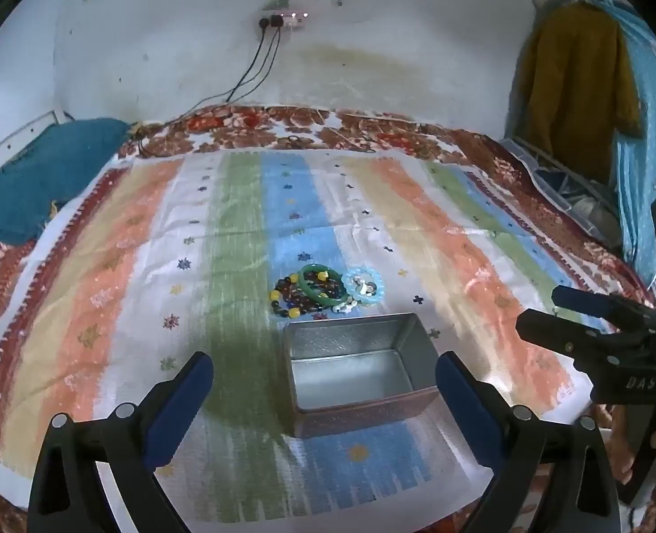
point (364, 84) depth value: 90cm
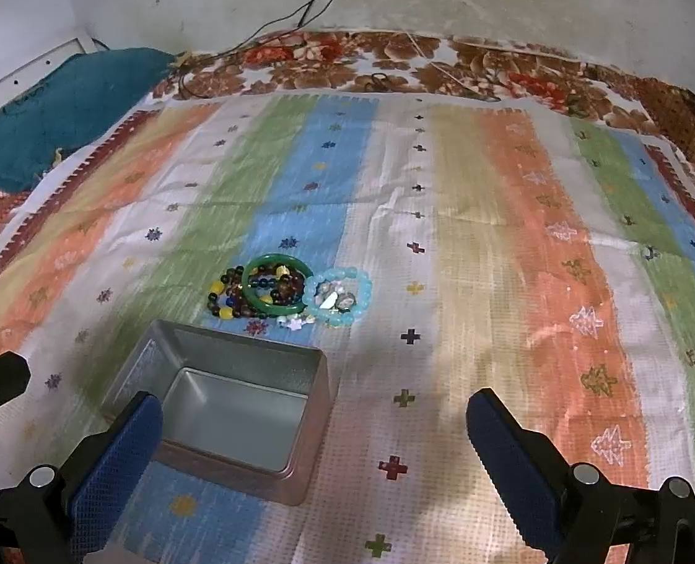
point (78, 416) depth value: 26cm
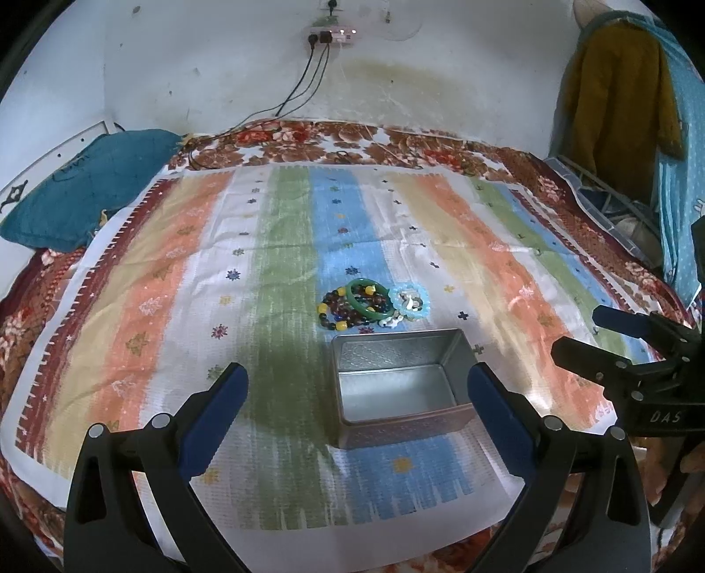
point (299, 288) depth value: 39cm
